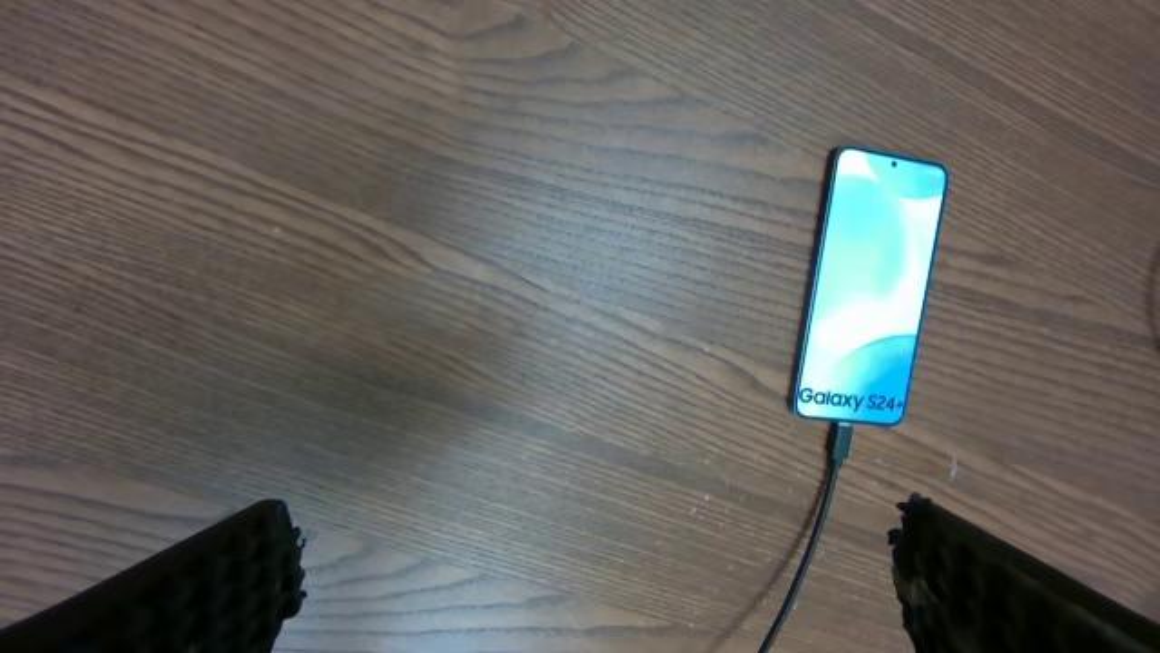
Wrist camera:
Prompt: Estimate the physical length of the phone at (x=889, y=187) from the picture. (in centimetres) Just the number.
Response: 15.6

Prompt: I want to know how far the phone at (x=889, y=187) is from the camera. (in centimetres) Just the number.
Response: 33.6

